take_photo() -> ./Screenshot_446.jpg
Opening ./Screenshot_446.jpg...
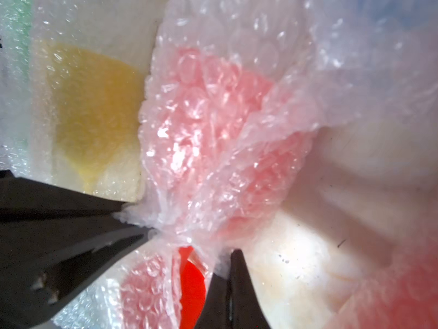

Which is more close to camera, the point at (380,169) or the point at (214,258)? point at (380,169)
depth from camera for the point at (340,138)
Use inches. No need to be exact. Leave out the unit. 4
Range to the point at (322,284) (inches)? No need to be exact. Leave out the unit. 5
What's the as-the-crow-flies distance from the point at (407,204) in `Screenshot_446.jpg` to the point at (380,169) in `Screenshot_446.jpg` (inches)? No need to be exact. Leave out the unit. 1
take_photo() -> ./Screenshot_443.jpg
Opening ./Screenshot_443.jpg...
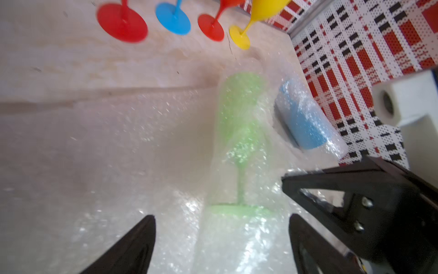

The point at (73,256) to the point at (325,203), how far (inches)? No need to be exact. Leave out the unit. 10
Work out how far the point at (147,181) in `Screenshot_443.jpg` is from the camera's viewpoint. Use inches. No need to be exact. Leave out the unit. 8
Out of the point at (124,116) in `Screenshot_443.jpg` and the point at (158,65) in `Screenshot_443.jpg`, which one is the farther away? point at (158,65) in `Screenshot_443.jpg`
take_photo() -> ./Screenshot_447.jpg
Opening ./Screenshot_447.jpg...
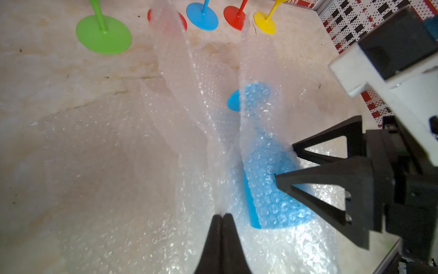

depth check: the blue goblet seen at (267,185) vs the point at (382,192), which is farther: blue goblet seen at (267,185)
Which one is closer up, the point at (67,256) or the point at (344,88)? point at (344,88)
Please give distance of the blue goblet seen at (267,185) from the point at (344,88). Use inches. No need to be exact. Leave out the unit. 4
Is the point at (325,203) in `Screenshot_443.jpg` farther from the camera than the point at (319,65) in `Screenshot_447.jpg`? No
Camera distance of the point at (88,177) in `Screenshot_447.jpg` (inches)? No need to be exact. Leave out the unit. 7
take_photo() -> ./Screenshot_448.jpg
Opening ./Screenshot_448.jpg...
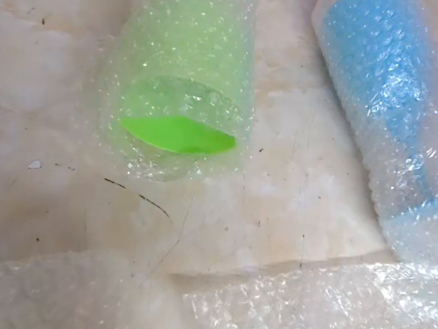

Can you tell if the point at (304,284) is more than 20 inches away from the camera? No
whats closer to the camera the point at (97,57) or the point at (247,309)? point at (247,309)
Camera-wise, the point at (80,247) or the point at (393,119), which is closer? point at (80,247)
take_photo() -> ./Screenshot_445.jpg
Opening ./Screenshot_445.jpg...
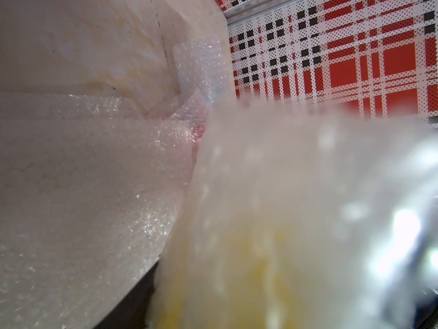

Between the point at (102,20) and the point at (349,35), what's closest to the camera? point at (102,20)
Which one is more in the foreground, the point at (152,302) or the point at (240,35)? point at (152,302)
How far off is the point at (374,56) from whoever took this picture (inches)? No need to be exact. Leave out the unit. 20
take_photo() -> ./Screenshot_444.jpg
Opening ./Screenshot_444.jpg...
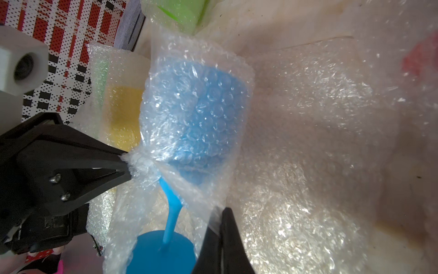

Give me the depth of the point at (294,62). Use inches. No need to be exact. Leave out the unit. 7
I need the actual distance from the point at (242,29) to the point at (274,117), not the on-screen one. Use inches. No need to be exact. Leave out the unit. 5
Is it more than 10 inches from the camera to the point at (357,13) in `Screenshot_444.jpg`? No
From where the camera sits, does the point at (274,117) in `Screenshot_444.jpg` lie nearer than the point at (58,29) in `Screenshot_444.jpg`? Yes
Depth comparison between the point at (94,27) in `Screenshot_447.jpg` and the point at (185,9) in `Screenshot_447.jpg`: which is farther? point at (185,9) in `Screenshot_447.jpg`
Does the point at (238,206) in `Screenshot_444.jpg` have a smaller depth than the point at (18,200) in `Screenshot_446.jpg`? No
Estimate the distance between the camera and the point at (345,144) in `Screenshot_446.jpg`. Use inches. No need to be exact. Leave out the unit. 4
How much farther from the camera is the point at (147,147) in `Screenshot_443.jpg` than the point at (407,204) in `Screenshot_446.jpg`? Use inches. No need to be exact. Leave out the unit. 5
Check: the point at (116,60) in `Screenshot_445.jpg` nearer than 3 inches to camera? No
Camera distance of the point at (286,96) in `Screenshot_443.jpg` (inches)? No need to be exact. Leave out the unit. 15
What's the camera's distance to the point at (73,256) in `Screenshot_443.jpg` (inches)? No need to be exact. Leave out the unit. 6
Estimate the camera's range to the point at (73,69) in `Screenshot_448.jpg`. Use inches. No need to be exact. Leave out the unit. 12
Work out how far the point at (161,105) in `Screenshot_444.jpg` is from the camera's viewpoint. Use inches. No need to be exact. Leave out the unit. 4
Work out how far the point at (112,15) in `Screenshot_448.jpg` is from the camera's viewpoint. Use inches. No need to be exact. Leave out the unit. 13
